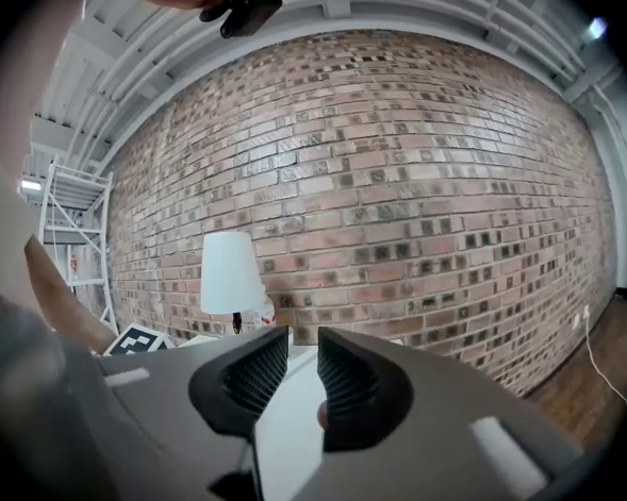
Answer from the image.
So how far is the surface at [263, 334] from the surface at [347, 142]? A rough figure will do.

575 mm or so.

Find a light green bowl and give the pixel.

This photo doesn't show any light green bowl.

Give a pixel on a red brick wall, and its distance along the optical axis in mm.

[413, 174], 434 mm

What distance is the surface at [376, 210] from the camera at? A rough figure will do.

The surface at [376, 210] sits about 456 mm away.

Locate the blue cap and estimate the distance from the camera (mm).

There isn't a blue cap in this view.

